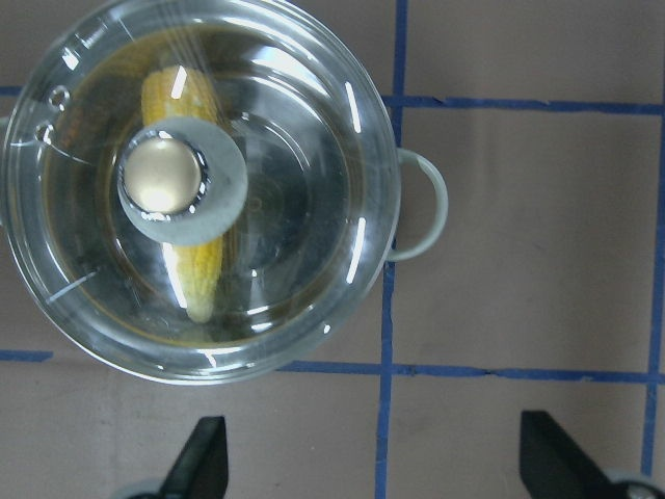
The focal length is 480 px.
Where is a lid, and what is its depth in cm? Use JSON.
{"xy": [302, 186], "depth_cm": 38.2}
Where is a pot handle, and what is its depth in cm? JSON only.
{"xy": [425, 203], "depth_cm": 42.1}
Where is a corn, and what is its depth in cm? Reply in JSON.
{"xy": [198, 276], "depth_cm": 32.5}
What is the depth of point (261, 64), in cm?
33.8
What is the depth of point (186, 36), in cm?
31.6
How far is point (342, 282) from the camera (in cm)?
31.1
